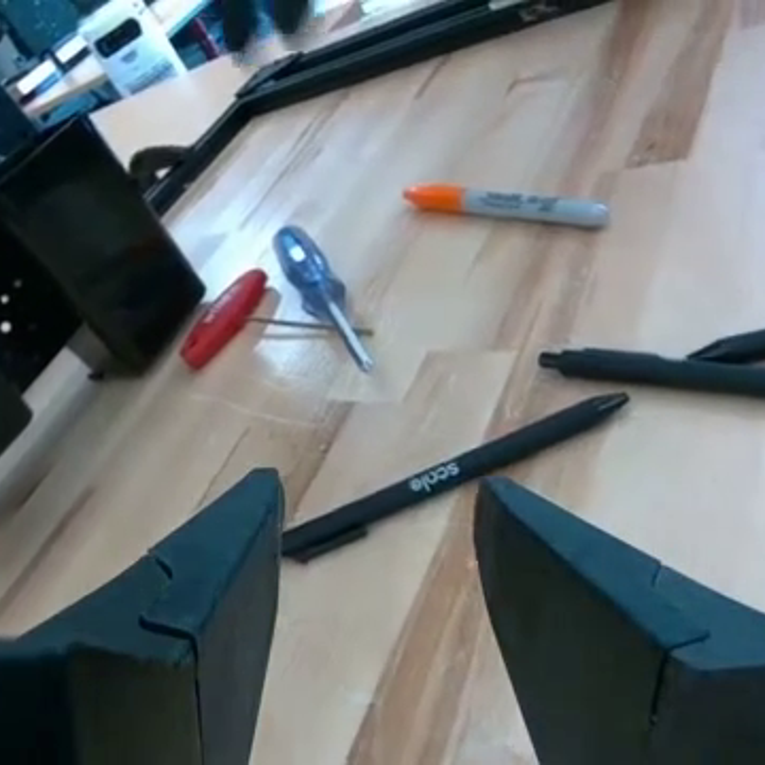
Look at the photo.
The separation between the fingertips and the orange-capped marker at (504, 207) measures 29 centimeters.
